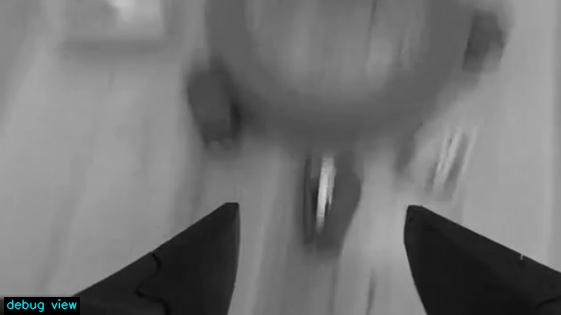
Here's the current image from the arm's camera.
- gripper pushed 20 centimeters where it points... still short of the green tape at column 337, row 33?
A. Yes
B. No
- B
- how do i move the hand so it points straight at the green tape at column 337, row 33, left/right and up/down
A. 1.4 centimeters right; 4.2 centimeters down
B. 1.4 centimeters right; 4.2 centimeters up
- B
